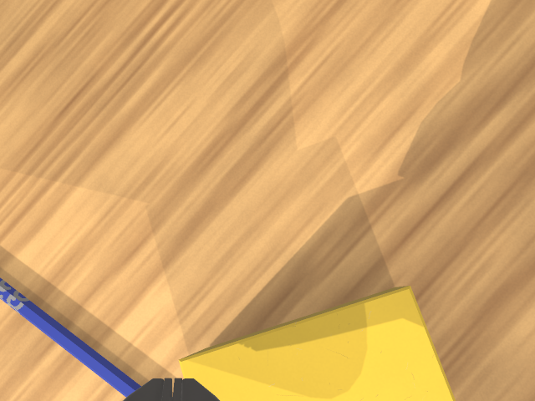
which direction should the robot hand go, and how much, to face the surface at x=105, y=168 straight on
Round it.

3 centimeters left, 4 centimeters up

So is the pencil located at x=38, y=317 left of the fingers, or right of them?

left

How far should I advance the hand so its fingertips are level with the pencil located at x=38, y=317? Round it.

7 centimeters

